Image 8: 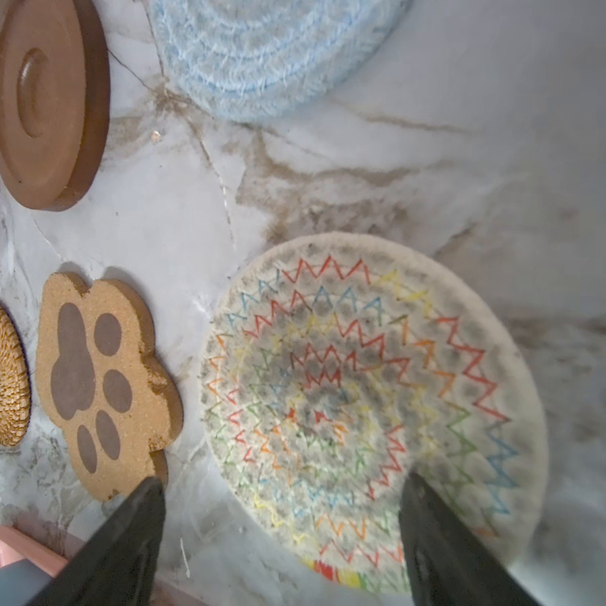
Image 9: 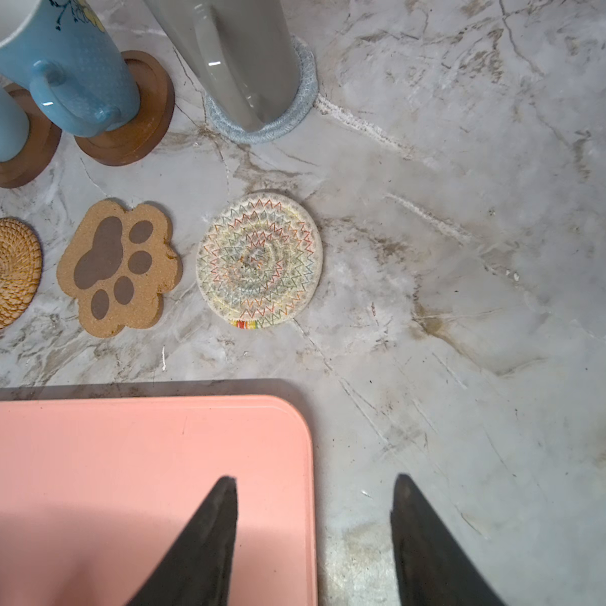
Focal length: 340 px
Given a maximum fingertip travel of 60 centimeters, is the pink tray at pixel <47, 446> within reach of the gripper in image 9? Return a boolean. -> True
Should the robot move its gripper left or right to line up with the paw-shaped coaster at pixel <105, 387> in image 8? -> Left.
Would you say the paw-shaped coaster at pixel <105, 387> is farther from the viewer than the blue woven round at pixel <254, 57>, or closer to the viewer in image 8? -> Farther.
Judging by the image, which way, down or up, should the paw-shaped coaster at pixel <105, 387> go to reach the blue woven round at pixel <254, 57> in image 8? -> Up.
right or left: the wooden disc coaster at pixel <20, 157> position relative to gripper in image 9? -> Left.
